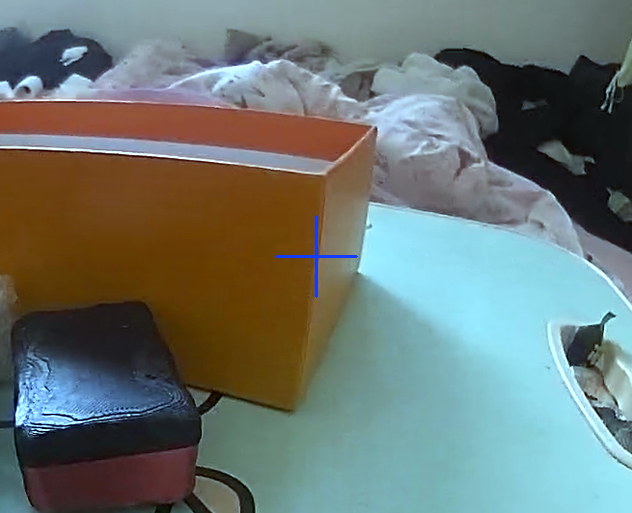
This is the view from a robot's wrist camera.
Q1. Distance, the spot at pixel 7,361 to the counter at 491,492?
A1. Approximately 14.8 centimeters.

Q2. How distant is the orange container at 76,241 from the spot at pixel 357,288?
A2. 14.4 centimeters

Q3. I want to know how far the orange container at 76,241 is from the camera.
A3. Approximately 16.1 centimeters.

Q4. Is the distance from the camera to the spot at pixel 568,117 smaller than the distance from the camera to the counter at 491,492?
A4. no

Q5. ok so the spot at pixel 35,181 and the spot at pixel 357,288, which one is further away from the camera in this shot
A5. The more distant is the spot at pixel 357,288.

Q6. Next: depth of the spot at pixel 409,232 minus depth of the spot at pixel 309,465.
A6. I'd say 20.8 centimeters.

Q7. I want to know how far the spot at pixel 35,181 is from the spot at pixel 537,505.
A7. I get 17.1 centimeters.

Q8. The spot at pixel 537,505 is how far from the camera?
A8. About 15.3 centimeters.

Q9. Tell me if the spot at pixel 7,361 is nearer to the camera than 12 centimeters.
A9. no

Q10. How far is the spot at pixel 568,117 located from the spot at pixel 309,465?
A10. Approximately 128.9 centimeters.

